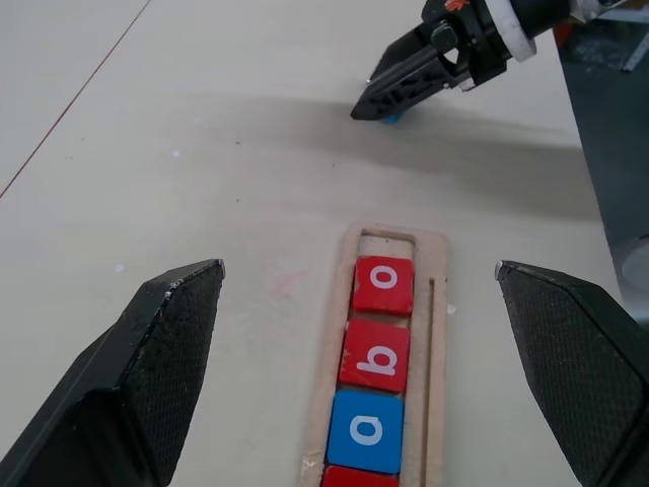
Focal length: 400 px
Looking through the camera, point [593, 336] is about 3 inches away.
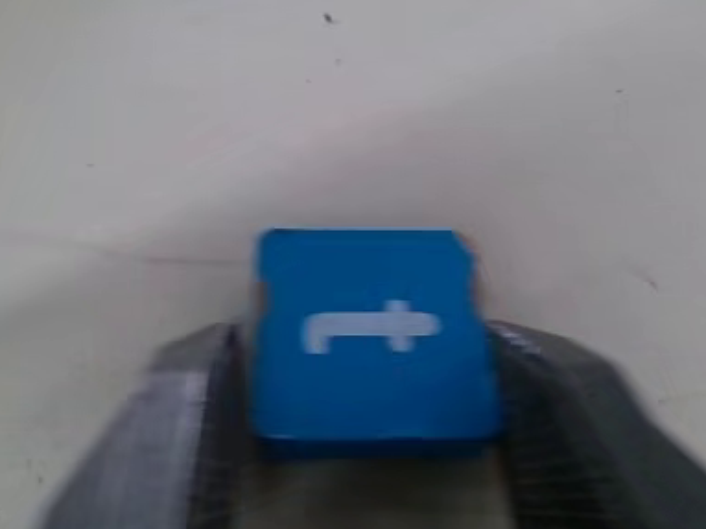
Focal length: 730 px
Looking through the camera, point [174, 426] is about 3 inches away.
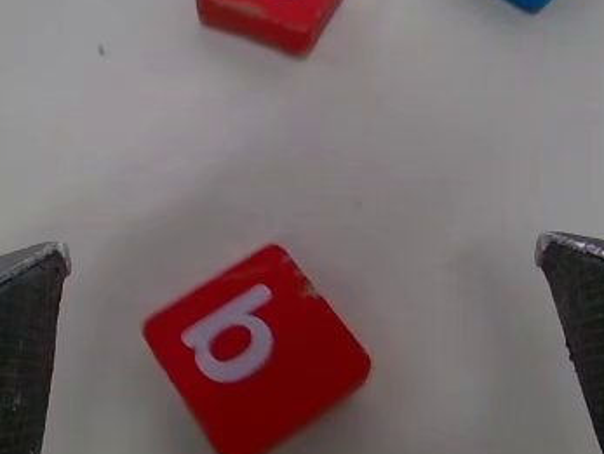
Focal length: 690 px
Looking through the camera, point [127, 207] is about 6 inches away.
